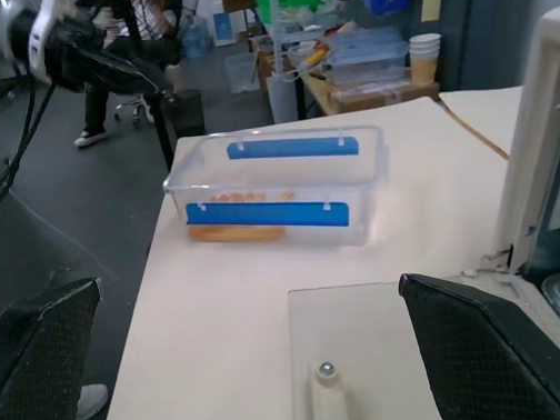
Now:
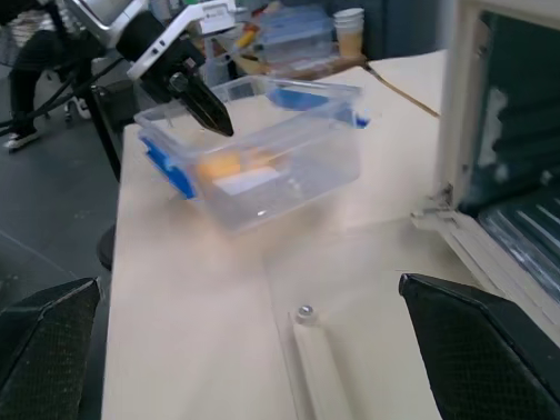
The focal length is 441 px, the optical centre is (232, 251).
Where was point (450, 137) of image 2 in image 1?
[516, 193]
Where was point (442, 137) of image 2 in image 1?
[507, 191]
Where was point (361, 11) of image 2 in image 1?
[438, 37]
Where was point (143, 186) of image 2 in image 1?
hidden
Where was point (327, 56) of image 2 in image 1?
[397, 81]
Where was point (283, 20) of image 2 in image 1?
[356, 41]
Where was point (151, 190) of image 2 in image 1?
hidden
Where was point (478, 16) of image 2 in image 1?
out of view
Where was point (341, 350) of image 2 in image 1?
[362, 418]
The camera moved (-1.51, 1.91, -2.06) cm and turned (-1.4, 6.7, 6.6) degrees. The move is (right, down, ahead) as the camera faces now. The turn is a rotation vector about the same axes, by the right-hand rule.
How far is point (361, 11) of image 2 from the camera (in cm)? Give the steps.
Same point in image 1: (438, 37)
Lens distortion: small
With the camera's turn undone = (438, 37) rotated by (1.4, -6.7, -6.6) degrees = (355, 14)
Disparity in x = 355 - 361 = -6 px, too small to triangulate
Depth ≈ 99.8 cm
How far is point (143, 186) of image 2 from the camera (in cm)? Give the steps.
Same point in image 1: hidden, so can't triangulate
Depth ≈ 51.7 cm
